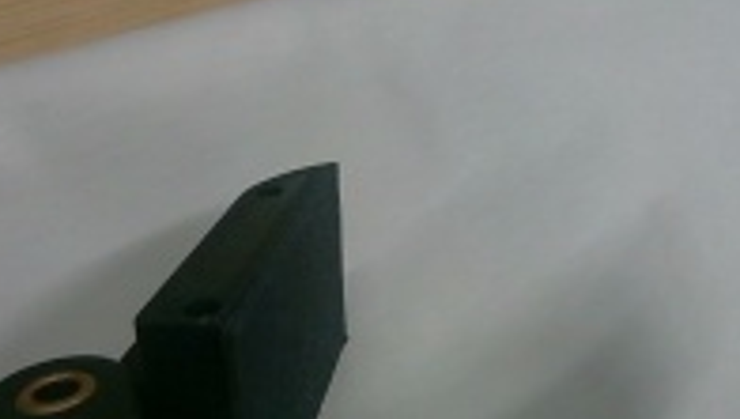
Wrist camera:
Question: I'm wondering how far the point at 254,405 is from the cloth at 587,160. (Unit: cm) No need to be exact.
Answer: 9 cm

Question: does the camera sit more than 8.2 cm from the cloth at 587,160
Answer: Yes

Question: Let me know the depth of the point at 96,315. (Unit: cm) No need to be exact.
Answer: 11 cm

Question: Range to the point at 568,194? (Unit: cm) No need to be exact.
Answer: 14 cm

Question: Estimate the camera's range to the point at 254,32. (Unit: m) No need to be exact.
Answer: 0.13 m

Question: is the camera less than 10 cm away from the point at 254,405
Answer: Yes

